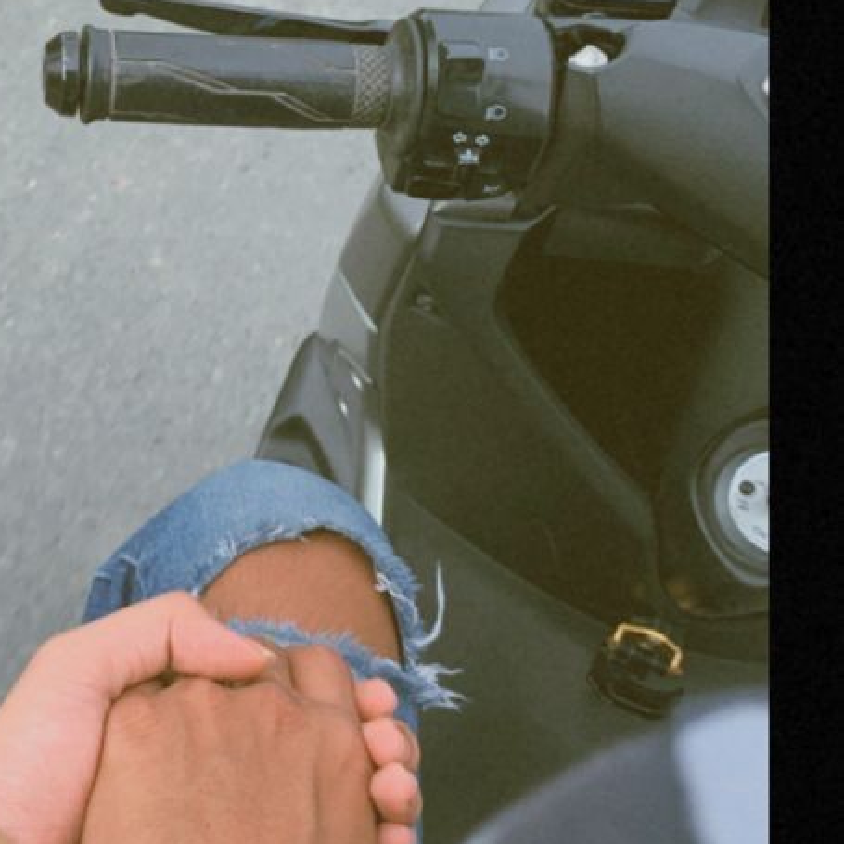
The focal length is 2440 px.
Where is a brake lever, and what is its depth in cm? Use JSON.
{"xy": [230, 13], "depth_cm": 87.1}
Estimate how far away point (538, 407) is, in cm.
110.5
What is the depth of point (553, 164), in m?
0.87
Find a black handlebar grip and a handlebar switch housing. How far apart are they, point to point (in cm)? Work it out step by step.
Black handlebar grip: pixel (219, 78), depth ~ 84.7 cm
Handlebar switch housing: pixel (468, 102), depth ~ 84.5 cm
Difference in the image plane ~ 8.7 cm
Depth difference = 84.7 - 84.5 = 0.2 cm
Straight-line distance = sqrt(difference in the image plane**2 + depth difference**2) = sqrt(8.7**2 + 0.2**2) = 8.7 cm
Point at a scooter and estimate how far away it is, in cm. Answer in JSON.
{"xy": [535, 306], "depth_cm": 109.9}
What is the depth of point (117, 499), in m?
1.62
